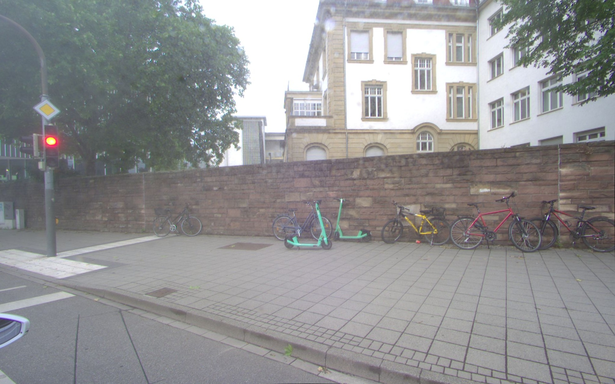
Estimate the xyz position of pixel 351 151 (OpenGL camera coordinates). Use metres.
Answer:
(3.32, 3.44, -24.21)

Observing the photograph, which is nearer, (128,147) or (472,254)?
(472,254)

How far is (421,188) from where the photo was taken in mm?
8133

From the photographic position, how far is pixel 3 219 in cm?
1613

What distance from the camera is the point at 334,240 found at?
8.79 meters

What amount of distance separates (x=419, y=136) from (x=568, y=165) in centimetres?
1870

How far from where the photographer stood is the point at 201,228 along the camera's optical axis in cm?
1080

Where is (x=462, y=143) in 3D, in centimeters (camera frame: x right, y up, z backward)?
(1244, 421, -2527)

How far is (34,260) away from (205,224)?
4539 millimetres

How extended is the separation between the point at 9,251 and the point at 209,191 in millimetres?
6053

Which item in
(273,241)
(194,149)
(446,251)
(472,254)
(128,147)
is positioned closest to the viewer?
(472,254)

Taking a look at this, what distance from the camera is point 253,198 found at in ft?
33.4

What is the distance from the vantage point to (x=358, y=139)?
79.7 ft

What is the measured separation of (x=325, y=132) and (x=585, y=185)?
1832 cm

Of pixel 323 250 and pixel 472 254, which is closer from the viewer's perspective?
pixel 472 254

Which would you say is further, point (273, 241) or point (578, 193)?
point (273, 241)

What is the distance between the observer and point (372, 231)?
28.4ft

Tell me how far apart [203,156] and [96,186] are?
7.57 m

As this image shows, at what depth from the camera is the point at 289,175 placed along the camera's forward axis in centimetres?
964

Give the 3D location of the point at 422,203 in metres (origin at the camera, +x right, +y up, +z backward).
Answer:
(2.98, -0.13, -8.13)

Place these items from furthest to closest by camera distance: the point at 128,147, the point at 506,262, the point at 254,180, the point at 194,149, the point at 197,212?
1. the point at 194,149
2. the point at 128,147
3. the point at 197,212
4. the point at 254,180
5. the point at 506,262

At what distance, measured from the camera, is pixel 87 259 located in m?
7.84

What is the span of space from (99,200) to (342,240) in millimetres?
10965
